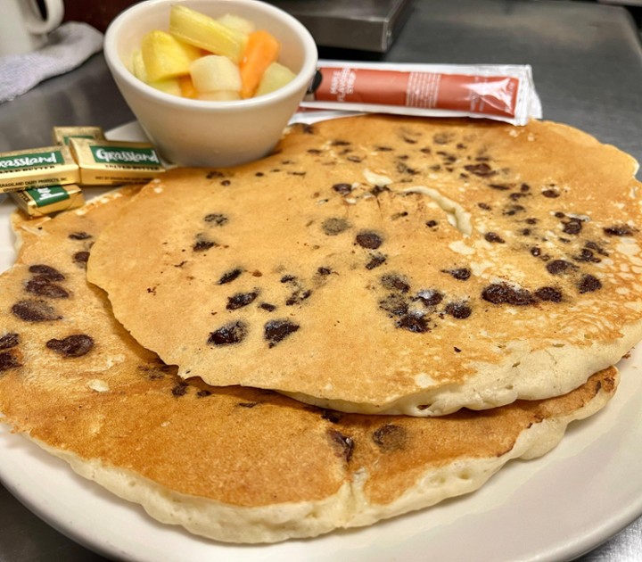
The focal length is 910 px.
In the real world, how long is the butter packet near (115, 161)?
Options: 4.4 inches | 7.3 inches | 2.6 inches | 1.6 inches
1.6 inches
how wide is the honeydew melon piece near (215, 74), more than 1.4 inches?
Options: Yes | No
No
How long is the plastic syrup packet near (426, 90) physically?
Options: 2.1 inches | 9.0 inches | 4.3 inches
4.3 inches
How long is the mixed fruit in reality?
Options: 2.8 inches | 4.4 inches
2.8 inches
